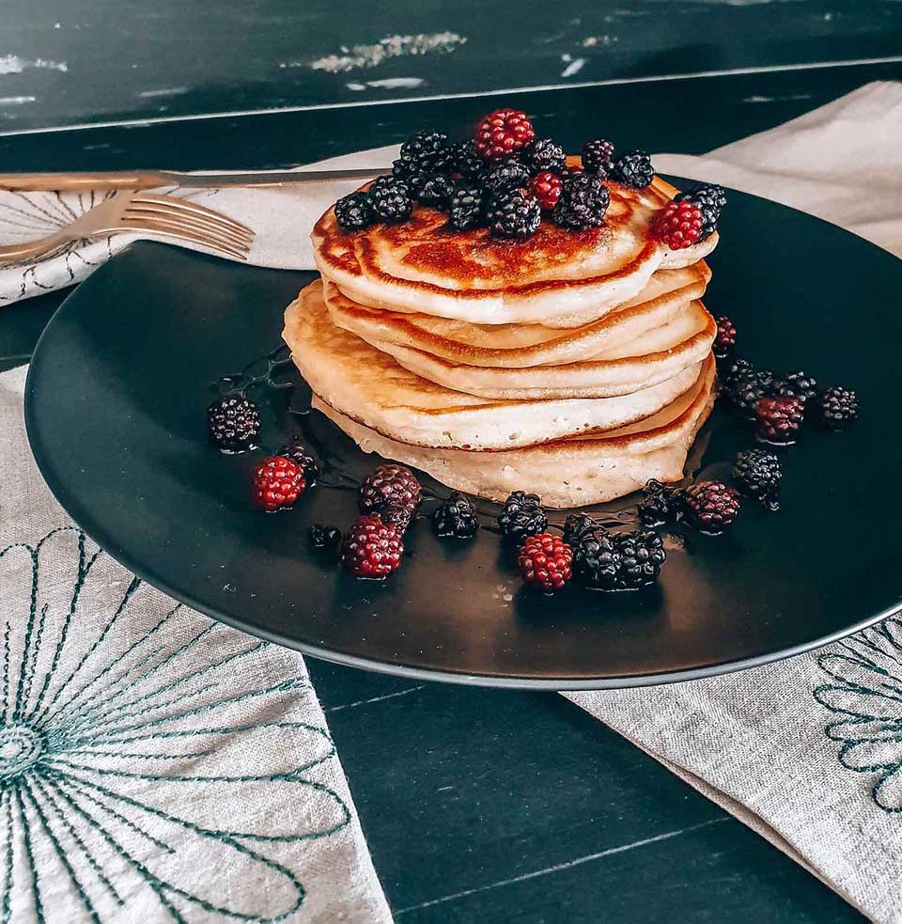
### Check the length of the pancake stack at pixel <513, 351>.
~11.8 centimetres

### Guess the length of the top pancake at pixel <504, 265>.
~10.9 centimetres

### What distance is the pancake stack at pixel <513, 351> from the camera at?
~43.6 centimetres

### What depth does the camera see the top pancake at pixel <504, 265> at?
~44.1 centimetres

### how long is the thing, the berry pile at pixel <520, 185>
~10.9 centimetres

